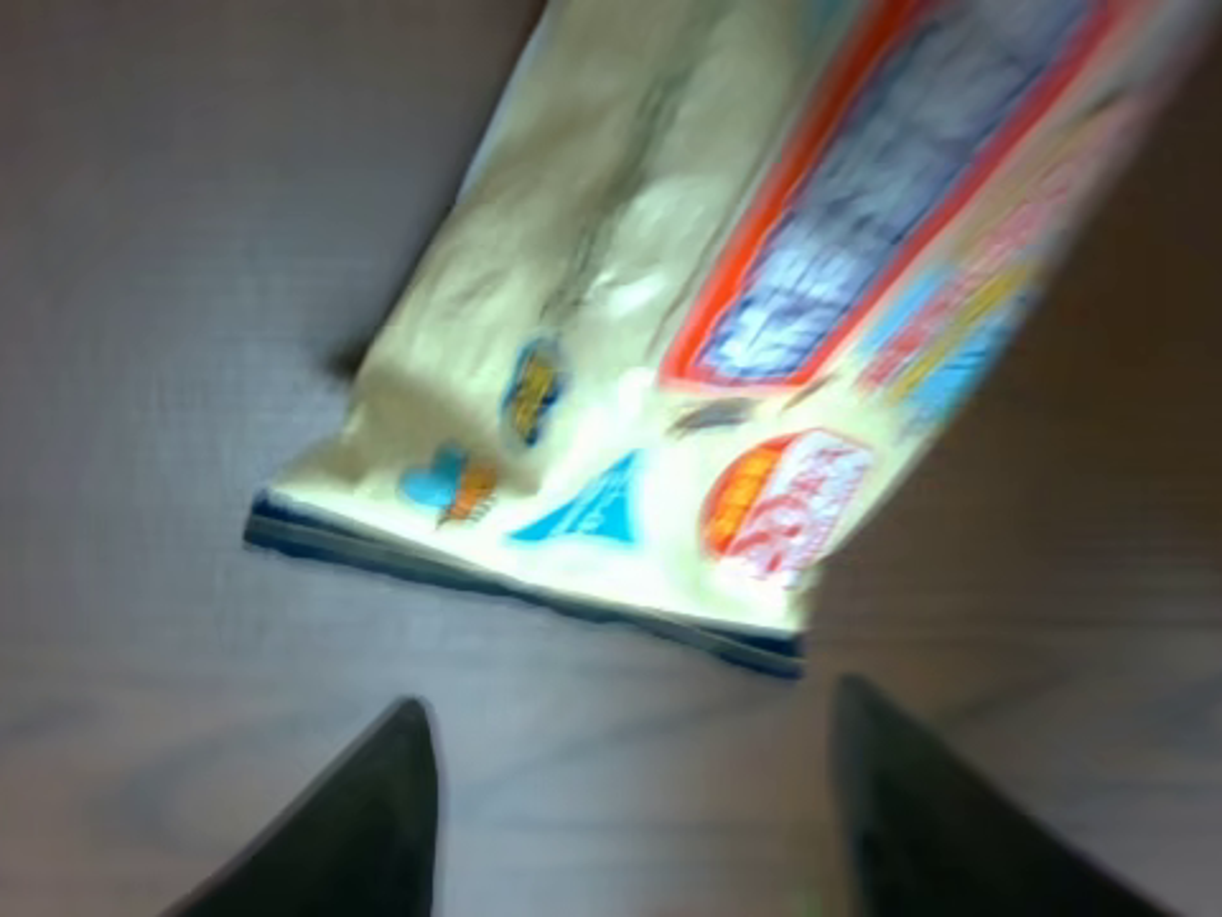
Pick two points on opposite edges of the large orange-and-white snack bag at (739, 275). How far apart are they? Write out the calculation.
Physical size ≈ 11.0 cm
Endpoints: (491, 129), (956, 403)
Apparent size = √((956 - 491)² + (403 - 129)²) = 540 px
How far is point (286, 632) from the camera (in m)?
0.214
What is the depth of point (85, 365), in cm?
17.6
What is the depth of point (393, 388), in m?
0.156
